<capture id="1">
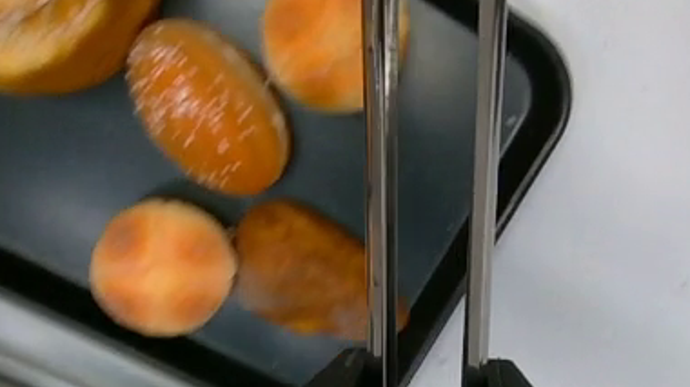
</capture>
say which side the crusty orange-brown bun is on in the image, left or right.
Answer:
left
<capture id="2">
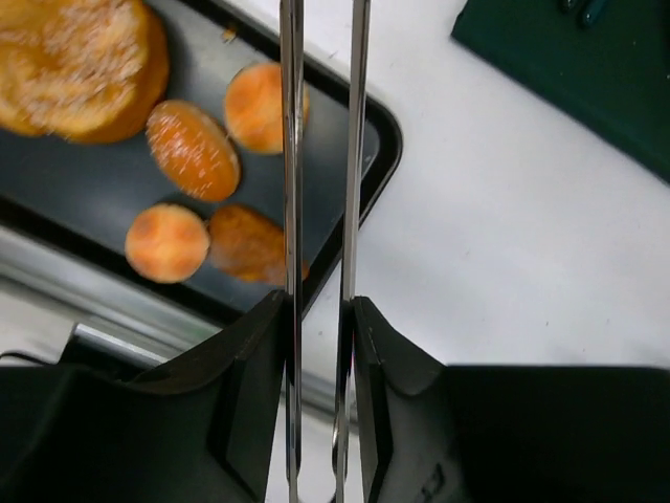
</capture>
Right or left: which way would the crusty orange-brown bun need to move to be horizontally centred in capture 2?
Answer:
right
